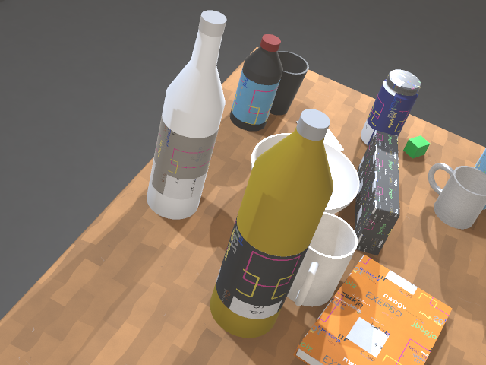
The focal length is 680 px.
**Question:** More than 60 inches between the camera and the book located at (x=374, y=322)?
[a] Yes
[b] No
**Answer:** b

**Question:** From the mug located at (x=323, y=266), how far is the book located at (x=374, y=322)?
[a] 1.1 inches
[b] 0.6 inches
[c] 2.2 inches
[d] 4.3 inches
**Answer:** d

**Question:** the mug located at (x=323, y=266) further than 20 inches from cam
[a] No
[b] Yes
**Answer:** b

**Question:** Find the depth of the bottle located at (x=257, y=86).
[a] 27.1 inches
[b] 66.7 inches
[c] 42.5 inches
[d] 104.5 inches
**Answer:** c

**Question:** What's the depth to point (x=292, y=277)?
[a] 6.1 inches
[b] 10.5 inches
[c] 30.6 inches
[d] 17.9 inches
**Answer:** c

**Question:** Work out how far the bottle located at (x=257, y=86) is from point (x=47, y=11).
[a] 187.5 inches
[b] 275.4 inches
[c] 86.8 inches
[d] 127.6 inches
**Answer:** c

